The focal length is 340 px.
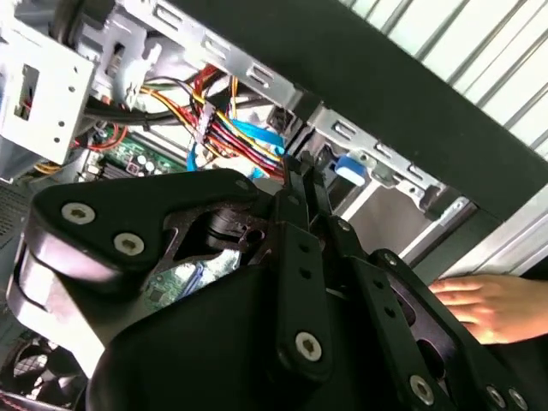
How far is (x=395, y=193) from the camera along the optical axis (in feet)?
0.91

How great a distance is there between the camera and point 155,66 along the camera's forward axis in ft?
1.00

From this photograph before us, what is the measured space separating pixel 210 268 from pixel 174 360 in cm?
36.1

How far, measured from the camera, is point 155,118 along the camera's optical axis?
0.28 metres

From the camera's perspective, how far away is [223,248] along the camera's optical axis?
0.11m

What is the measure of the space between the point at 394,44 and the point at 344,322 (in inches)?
4.51

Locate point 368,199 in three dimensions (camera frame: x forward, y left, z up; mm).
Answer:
(316, -89, 4)

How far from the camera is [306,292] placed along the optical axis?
0.08m

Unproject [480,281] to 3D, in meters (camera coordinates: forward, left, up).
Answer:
(0.419, -0.260, -0.097)

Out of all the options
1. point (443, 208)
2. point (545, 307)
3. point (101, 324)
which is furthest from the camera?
point (545, 307)

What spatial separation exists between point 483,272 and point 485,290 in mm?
26

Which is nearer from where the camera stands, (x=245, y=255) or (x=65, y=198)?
(x=65, y=198)

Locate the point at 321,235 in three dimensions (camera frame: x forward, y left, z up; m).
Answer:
(0.126, -0.018, -0.012)

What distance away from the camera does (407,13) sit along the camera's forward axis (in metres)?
0.28

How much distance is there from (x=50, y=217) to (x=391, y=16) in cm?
30.9

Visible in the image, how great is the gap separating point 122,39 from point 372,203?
24.0 centimetres

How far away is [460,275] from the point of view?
432 mm

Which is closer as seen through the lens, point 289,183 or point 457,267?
point 289,183

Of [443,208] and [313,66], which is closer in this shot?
[313,66]

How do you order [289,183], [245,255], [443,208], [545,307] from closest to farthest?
[245,255], [289,183], [443,208], [545,307]

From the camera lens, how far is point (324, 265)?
0.378ft

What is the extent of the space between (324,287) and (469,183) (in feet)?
0.42

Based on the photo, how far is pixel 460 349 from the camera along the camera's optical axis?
0.09 meters
